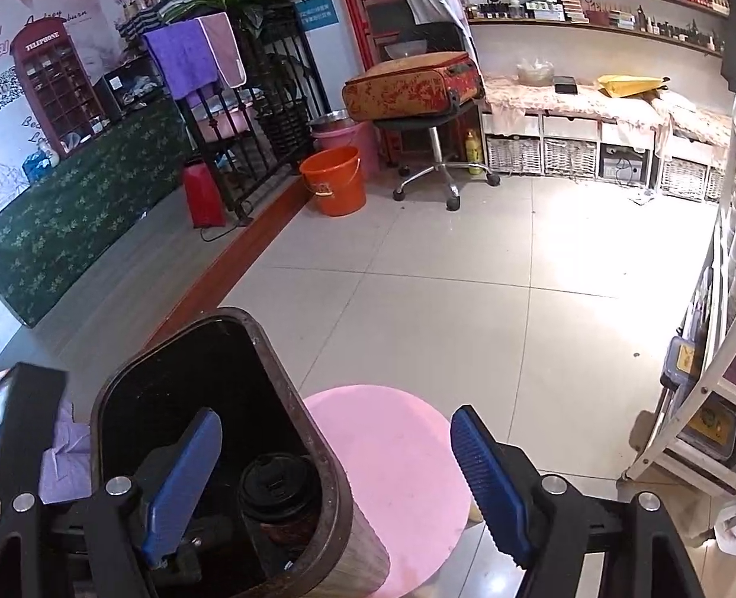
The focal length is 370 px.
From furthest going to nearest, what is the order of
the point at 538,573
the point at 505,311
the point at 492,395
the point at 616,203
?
the point at 616,203 > the point at 505,311 > the point at 492,395 > the point at 538,573

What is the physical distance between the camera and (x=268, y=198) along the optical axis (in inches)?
65.59

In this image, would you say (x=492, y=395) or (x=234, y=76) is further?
(x=234, y=76)

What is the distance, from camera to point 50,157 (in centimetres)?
169.0

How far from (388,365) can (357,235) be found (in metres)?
0.692

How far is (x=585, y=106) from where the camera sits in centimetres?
117.8

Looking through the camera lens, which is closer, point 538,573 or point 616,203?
point 538,573

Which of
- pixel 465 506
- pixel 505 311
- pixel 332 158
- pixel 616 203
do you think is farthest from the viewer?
pixel 332 158

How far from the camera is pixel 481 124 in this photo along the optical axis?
1466 mm

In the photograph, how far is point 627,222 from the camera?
1178mm

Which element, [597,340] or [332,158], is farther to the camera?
[332,158]

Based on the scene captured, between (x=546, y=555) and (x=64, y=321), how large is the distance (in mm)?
2194

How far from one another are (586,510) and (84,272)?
2.632 meters

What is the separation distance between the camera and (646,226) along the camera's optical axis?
113.7 cm

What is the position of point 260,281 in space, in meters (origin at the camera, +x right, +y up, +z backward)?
(-0.438, 0.074, -1.444)

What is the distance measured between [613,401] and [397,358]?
60.2cm

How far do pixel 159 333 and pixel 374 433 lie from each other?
0.983 m

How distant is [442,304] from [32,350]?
2141 mm

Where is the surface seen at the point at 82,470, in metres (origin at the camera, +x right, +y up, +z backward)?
(-0.263, -0.158, -0.233)

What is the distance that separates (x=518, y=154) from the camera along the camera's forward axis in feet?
4.969

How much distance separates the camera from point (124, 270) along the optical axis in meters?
1.633

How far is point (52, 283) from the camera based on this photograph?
5.465ft

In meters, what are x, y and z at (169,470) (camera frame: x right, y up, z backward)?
(-0.048, -0.041, -0.071)
